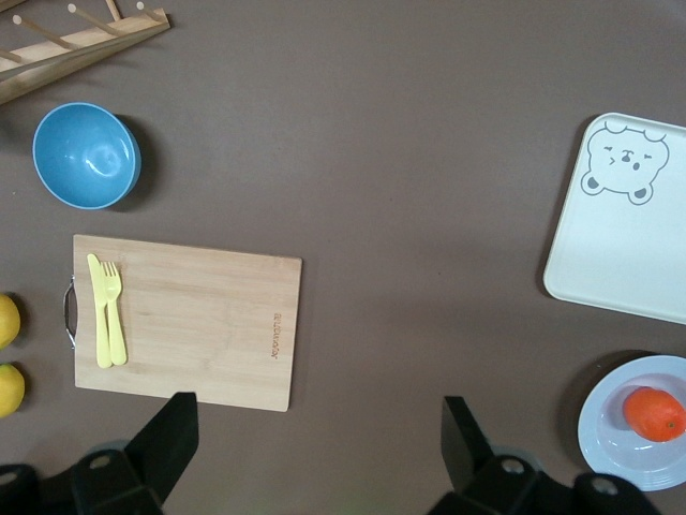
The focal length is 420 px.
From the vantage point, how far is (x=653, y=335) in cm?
62.6

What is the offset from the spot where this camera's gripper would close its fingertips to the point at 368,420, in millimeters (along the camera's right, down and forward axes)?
(45, 185, 486)

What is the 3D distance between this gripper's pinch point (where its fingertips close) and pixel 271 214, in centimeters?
46.4

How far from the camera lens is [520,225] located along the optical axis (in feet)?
1.963

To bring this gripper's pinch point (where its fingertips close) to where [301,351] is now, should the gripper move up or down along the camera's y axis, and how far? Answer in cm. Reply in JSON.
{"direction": "down", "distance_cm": 7.3}

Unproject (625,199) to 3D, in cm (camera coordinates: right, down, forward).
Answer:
(39.7, -9.0, 58.7)

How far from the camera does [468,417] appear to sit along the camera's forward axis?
0.134 m

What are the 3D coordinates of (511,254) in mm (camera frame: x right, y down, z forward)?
(242, -11, 606)

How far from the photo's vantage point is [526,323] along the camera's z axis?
62.3 centimetres

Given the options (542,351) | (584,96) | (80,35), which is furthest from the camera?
(542,351)

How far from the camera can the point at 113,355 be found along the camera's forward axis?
0.618 meters

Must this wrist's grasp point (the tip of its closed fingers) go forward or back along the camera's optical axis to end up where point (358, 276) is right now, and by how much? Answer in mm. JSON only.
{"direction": "forward", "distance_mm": 449}

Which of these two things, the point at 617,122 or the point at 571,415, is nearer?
the point at 617,122

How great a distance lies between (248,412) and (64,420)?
29.5cm

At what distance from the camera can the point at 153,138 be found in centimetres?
58.2

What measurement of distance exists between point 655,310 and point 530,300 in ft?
0.617

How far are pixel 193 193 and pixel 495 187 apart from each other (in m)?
0.432

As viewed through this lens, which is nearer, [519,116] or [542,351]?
[519,116]

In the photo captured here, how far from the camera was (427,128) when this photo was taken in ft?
1.892

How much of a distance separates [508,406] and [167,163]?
62.8 centimetres

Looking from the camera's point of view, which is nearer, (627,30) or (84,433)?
(627,30)

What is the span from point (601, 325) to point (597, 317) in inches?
0.62

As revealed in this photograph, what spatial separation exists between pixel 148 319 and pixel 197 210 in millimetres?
178

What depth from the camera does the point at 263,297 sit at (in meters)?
0.606

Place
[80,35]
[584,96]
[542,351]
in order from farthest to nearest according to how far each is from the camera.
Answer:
[542,351]
[584,96]
[80,35]

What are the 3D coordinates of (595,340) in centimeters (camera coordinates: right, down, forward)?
(37.9, 11.9, 62.8)

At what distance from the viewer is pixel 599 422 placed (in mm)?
632
